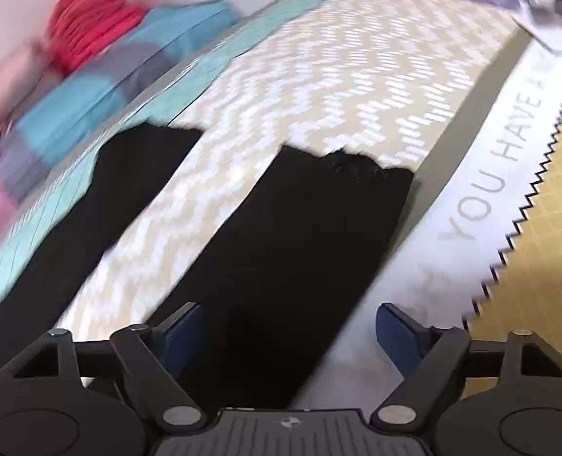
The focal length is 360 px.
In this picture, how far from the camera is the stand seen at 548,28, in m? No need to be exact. Depth: 0.25 metres.
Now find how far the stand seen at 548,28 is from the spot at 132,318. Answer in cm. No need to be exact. Roughly 45 centimetres in a straight line.
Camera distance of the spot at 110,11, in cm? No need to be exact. The camera is 101 centimetres from the spot at 110,11.
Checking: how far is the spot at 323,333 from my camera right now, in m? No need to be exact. Close to 0.15 metres.
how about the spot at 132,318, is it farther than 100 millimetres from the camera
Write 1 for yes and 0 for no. 1
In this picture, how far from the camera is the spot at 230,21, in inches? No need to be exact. It's roughly 35 inches from the lens.
